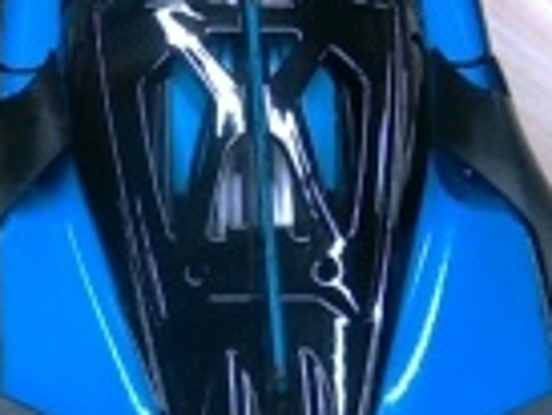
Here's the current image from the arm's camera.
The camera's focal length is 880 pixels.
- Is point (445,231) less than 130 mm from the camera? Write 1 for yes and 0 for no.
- 1
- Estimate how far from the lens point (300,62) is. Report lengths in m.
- 0.085 m
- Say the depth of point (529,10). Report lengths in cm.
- 15.3 cm
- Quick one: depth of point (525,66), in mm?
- 145 mm
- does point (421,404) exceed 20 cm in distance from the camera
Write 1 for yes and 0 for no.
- 0
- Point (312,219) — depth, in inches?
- 3.1 in
